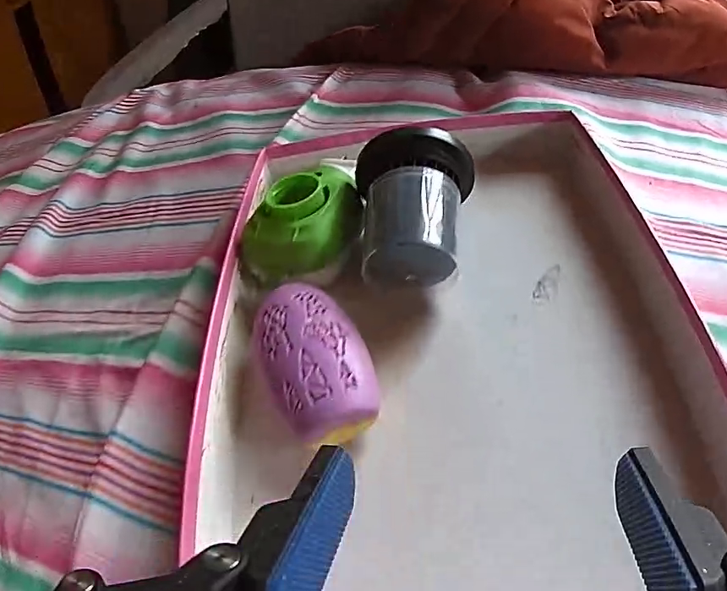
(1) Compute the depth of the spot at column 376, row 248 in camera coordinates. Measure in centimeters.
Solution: 21 centimeters from the camera.
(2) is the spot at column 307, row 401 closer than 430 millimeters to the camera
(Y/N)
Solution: Y
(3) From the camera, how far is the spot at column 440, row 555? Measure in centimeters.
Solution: Looks like 15 centimeters.
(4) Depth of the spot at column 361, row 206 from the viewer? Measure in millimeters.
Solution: Maybe 244 millimeters.
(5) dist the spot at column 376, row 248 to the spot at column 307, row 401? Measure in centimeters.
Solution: Looks like 7 centimeters.
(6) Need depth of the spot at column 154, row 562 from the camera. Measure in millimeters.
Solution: 172 millimeters, roughly.
